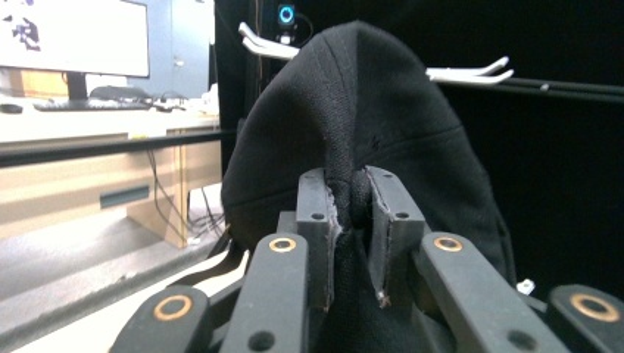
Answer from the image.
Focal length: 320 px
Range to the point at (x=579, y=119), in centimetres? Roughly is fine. 93
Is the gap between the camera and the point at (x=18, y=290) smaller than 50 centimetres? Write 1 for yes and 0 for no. 0
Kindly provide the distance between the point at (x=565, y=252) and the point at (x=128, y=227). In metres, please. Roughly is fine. 2.02
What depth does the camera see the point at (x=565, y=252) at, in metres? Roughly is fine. 1.04
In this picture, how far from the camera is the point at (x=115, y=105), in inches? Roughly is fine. 60
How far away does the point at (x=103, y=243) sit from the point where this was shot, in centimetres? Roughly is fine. 162
